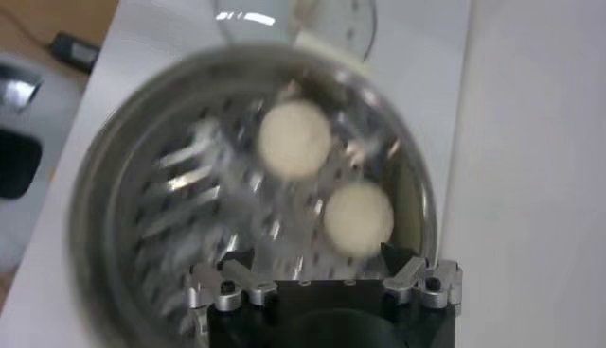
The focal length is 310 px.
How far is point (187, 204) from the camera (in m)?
0.301
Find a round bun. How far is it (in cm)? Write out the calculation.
Location: (295, 126)
Endpoints: (294, 101), (294, 179)
Size in pixels = 179 − 101 = 78 px
True size ≈ 7.9 cm
Distance from the camera = focal length × true size / size in pixels = 310 × 7.9 / 78 = 31.4 cm
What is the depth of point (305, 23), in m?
0.521
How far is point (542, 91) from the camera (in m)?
0.464
